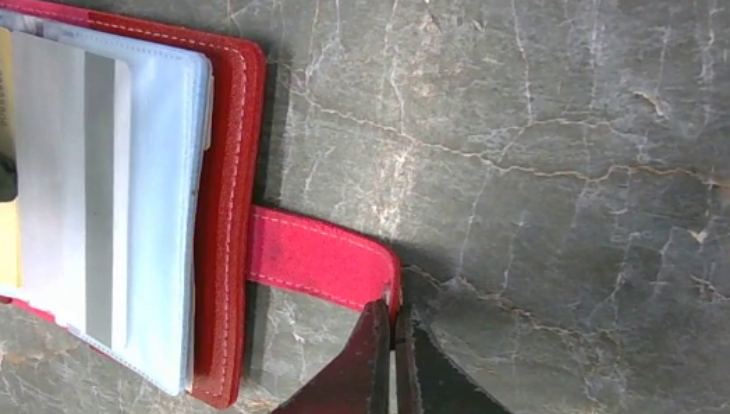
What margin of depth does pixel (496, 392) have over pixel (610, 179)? 21mm
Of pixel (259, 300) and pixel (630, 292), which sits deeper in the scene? pixel (259, 300)
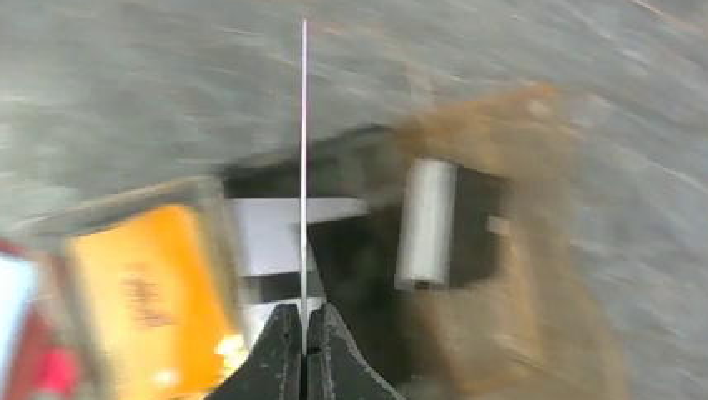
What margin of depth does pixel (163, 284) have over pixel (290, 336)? 218mm
